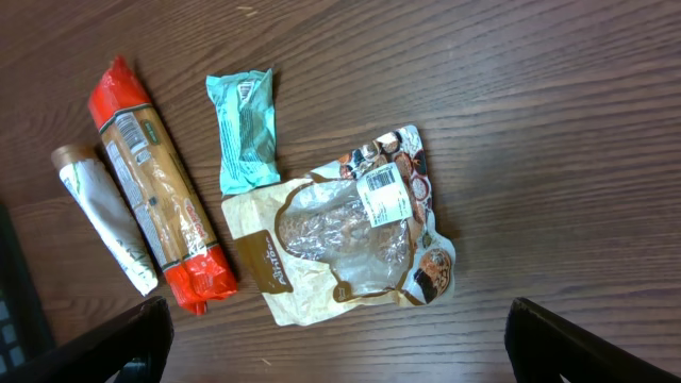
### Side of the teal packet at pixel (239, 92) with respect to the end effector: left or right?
Left, I think.

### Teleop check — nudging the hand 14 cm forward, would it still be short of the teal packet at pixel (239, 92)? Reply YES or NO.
YES.

